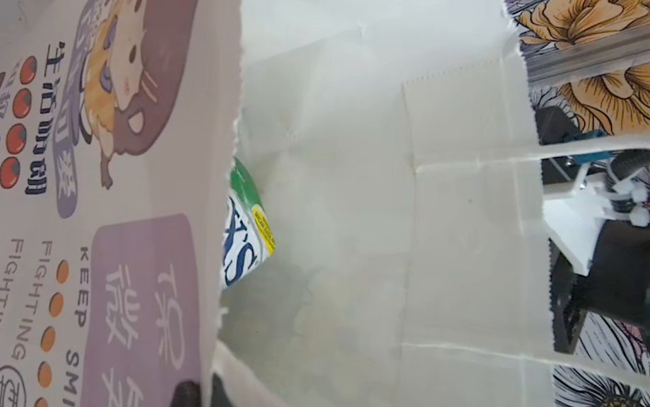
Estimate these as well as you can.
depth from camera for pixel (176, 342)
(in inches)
3.8
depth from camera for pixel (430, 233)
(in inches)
9.4
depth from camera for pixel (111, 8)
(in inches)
5.5
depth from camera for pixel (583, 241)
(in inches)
13.2
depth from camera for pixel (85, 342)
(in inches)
4.9
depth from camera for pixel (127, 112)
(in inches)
4.9
